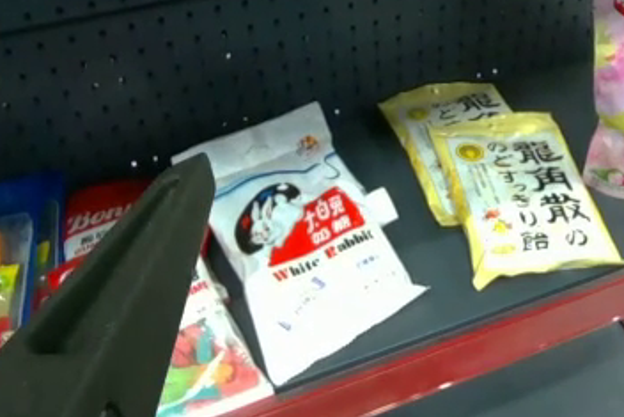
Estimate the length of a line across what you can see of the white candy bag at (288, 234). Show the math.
Physical size ≈ 12.5 cm
Edges: (232, 267), (363, 192)
Size in the image = √((363 − 232)² + (267 − 192)²) = 151 px
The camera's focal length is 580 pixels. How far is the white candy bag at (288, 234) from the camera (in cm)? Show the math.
Depth = focal length × physical size / size in the image = 580 × 12.5 / 151 = 48.0 cm
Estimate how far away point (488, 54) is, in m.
0.656
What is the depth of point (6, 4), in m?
0.451
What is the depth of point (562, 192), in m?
0.525
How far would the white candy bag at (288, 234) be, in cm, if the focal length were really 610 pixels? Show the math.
Depth = focal length × physical size / size in the image = 610 × 12.5 / 151 = 50.5 cm
